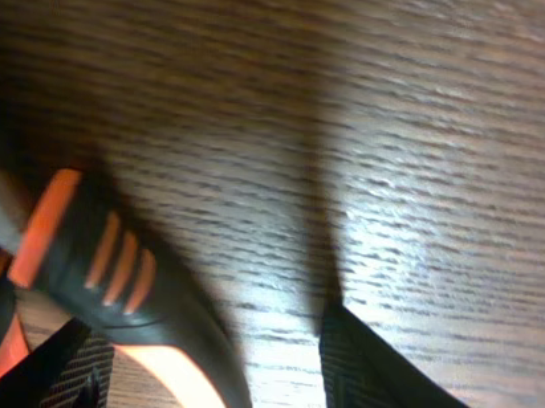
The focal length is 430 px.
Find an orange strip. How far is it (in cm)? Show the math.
Pixel: (43, 224)
Opposite edges: (16, 284), (68, 170)
Apparent span = √((68 − 16)² + (284 − 170)²) = 125 px
True span ≈ 1.9 cm
Depth = focal length × true span ÷ apparent span = 430 × 1.9 ÷ 125 = 6.5 cm
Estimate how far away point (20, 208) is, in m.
0.065
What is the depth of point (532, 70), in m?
0.067
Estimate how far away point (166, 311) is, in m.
0.075
